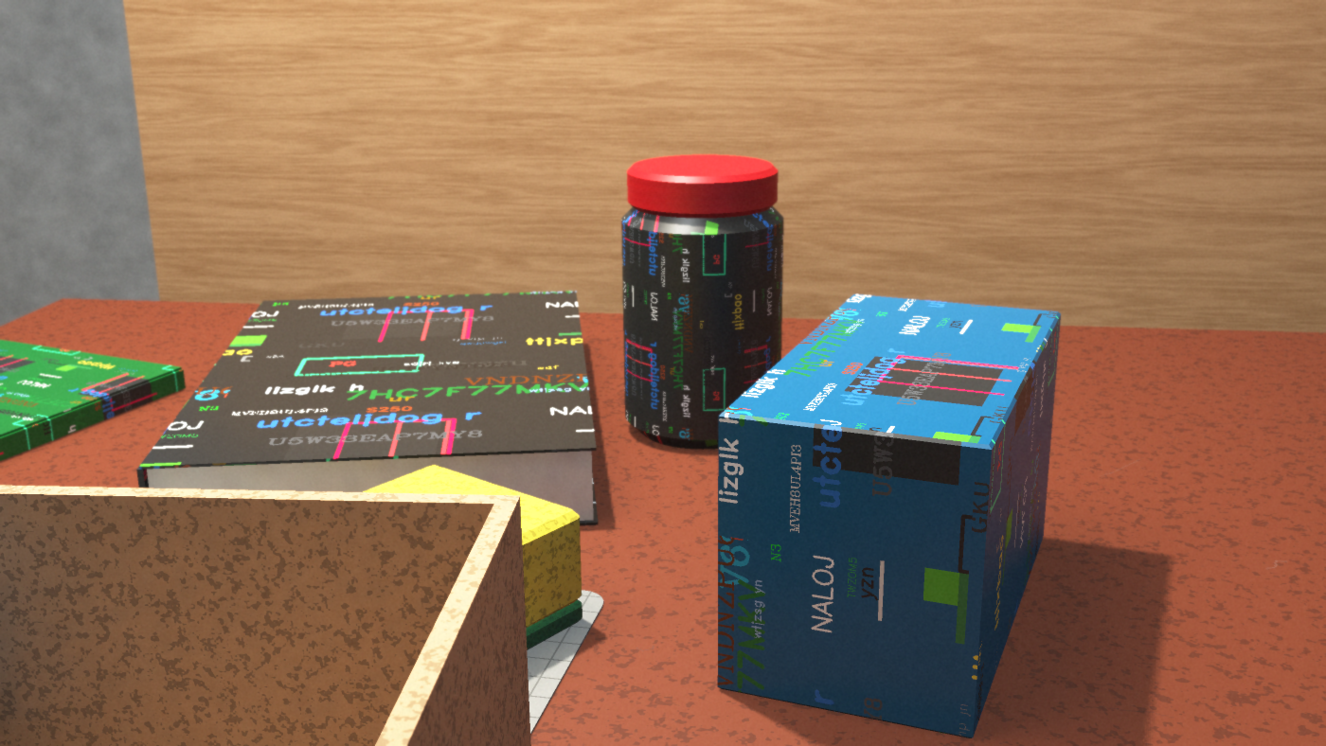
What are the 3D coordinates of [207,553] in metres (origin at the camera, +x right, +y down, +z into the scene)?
(-0.095, 0.038, 0.287)

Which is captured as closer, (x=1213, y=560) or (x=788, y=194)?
(x=1213, y=560)

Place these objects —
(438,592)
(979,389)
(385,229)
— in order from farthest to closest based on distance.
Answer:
(385,229)
(979,389)
(438,592)

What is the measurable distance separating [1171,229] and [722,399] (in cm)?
39.3

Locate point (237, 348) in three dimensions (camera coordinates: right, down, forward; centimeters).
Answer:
(-17.3, -1.0, 56.2)

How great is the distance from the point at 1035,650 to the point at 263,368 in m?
0.312

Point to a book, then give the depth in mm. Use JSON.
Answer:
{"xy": [392, 399], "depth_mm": 498}

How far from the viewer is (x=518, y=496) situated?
0.283 m

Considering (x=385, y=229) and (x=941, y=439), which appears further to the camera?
(x=385, y=229)

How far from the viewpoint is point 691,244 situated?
1.620 feet

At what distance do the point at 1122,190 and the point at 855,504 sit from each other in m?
0.523

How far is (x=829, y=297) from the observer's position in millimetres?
825

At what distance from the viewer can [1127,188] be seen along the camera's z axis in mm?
782

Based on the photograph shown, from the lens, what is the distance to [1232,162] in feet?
2.526

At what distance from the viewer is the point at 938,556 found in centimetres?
32.1

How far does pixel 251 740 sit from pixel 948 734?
16.2 centimetres

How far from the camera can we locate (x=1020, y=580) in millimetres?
393

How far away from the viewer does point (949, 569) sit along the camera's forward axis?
32.1 cm
